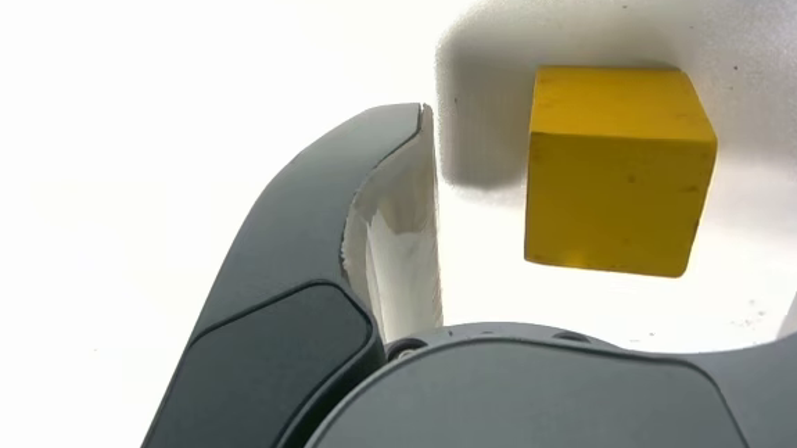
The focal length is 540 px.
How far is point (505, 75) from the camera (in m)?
0.151
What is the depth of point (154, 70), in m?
0.174
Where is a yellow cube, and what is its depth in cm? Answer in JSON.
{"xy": [616, 169], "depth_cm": 10.9}
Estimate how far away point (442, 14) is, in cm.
14.5
